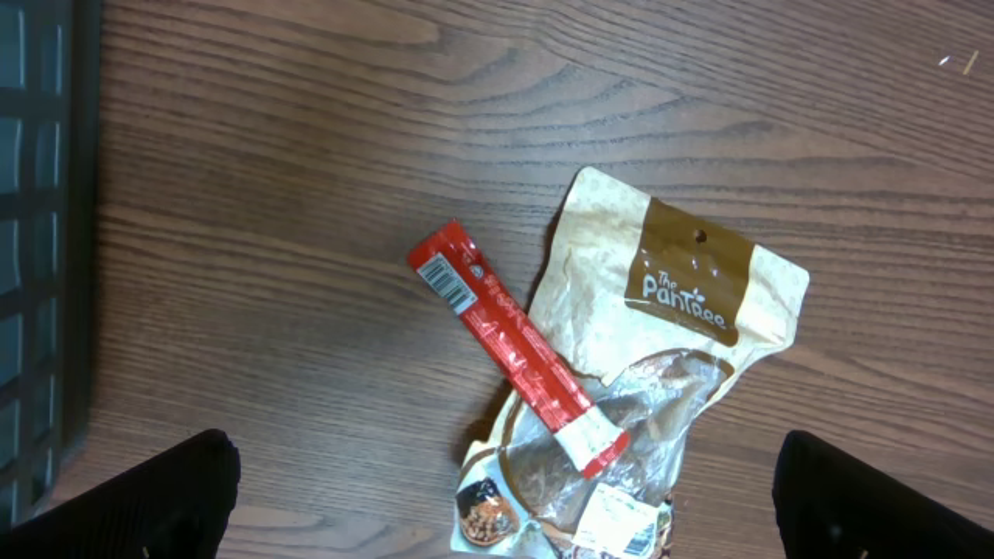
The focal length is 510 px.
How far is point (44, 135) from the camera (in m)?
0.191
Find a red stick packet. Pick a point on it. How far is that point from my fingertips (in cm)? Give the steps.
Where the fingertips would meet: pixel (494, 459), depth: about 9.5 cm
Red stick packet: pixel (446, 261), depth: about 27.0 cm
Ahead = object depth - fingertip depth = 27.0 - 9.5 = 17.5 cm
Right of the fingertips: about -2.7 cm
Down from the fingertips: about -4.4 cm
Total distance = sqrt(ahead^2 + right^2 + down^2) = sqrt(17.5^2 + (-2.7)^2 + (-4.4)^2) = 18.2 cm
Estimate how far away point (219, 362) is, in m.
0.276
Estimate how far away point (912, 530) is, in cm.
6.4
